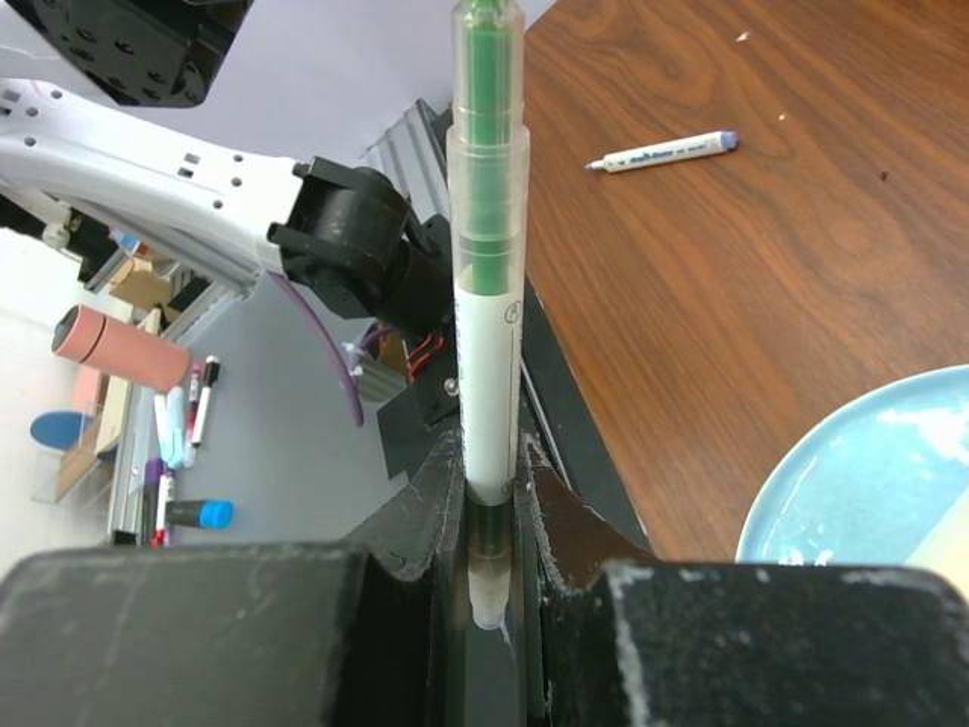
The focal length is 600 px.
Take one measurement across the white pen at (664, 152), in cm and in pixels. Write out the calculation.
True span ≈ 11.2 cm
Edges: (586, 168), (738, 138)
Apparent span = √((738 - 586)² + (168 - 138)²) = 155 px
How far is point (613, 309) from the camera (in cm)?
39.2
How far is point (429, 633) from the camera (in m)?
0.066
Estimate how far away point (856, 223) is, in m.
0.315
